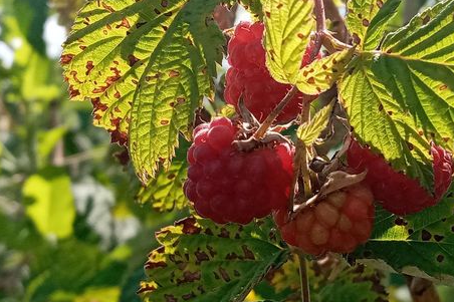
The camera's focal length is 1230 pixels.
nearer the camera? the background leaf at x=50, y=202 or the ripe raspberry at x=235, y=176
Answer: The ripe raspberry
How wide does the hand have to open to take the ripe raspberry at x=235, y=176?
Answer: 20 millimeters
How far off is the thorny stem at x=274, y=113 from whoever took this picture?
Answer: 225 millimeters
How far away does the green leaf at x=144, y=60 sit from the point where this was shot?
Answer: 240 millimeters
